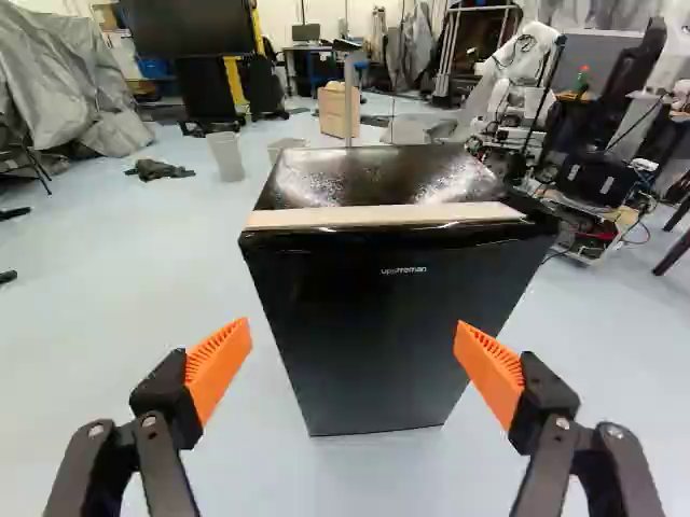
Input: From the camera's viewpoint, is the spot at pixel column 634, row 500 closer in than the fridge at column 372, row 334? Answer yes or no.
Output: yes
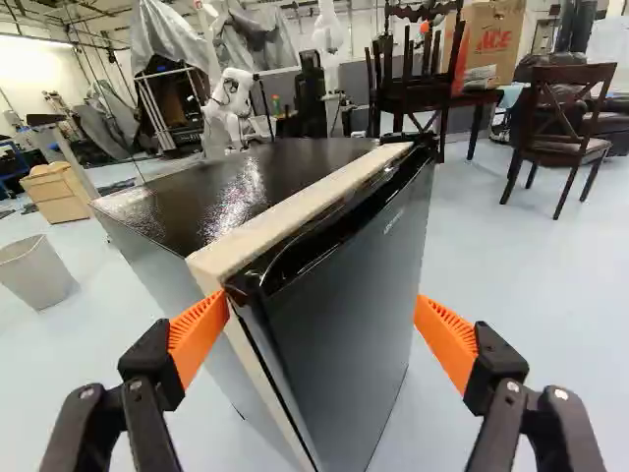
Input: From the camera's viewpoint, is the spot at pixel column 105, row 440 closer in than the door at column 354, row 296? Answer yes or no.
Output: yes
